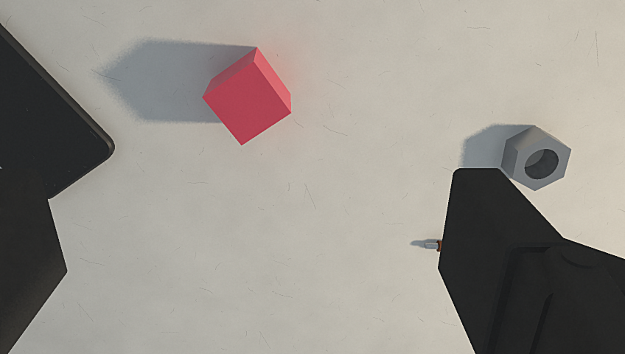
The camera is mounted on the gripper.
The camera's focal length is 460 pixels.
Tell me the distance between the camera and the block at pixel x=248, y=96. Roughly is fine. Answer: Its depth is about 0.27m.
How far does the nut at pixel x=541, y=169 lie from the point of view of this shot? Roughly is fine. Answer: About 0.34m from the camera.
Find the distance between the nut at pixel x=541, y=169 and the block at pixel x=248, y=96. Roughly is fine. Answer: They're about 0.22m apart.
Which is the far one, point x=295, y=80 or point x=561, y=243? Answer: Point x=295, y=80, it's more distant.
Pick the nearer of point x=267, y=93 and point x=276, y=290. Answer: Point x=267, y=93, it seems.
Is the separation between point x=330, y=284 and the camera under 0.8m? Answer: yep
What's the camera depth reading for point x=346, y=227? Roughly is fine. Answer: 0.37m or so.
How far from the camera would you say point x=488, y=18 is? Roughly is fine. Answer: Its depth is about 0.30m.
